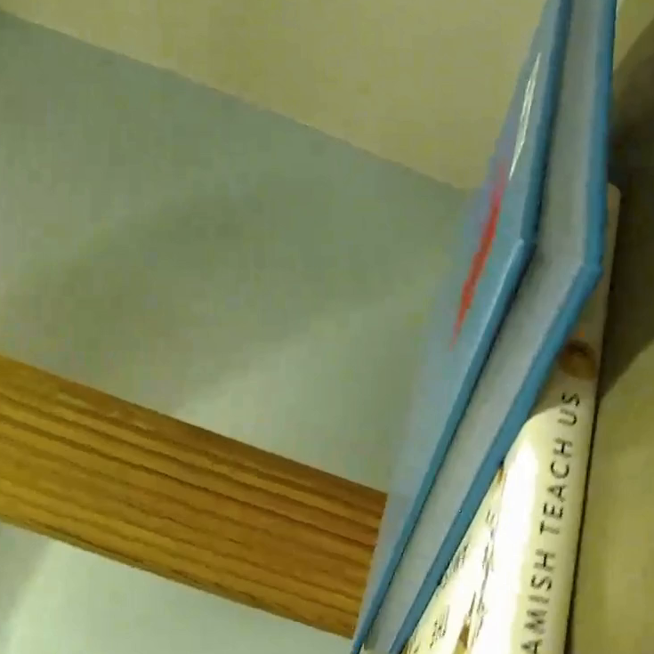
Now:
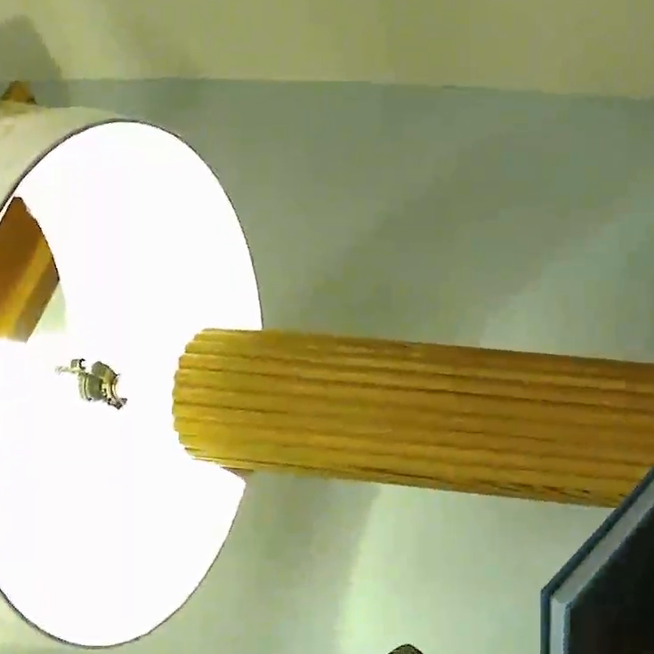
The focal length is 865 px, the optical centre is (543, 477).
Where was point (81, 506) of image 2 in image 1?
out of view
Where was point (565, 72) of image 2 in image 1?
[382, 137]
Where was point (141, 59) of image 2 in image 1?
out of view
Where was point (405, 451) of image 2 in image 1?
[103, 525]
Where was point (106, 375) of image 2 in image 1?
out of view
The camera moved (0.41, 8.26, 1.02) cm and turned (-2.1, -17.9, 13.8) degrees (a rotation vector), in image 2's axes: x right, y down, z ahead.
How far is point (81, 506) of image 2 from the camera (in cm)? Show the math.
Same point in image 1: out of view, so can't triangulate
Depth by eye ≈ 93.3 cm
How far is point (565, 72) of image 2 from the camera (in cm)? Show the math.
Same point in image 1: (382, 137)
Lens distortion: too large to triangulate
Depth by eye ≈ 135.9 cm
